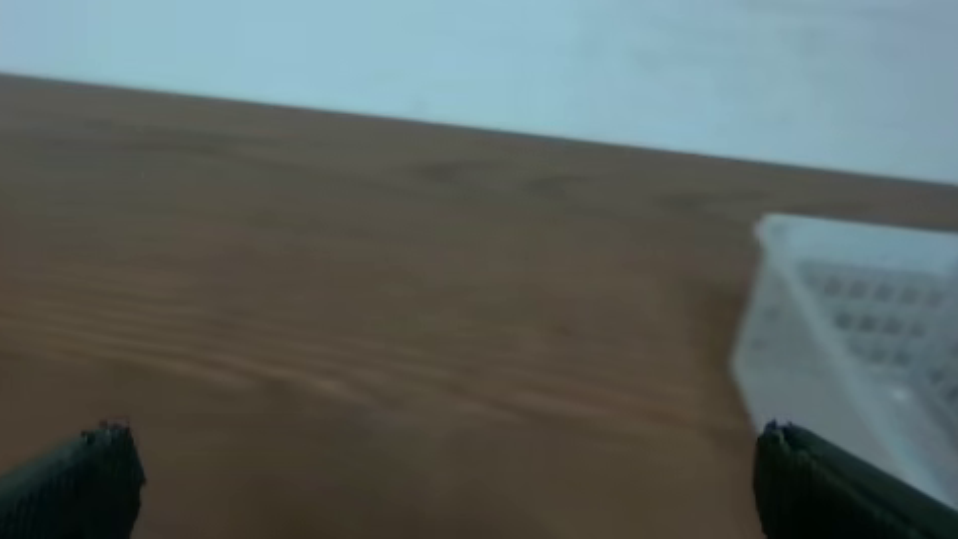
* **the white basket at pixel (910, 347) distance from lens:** 35.1 cm
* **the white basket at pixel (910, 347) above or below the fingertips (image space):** above
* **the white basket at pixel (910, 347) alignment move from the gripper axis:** right by 25.3 cm, down by 14.0 cm
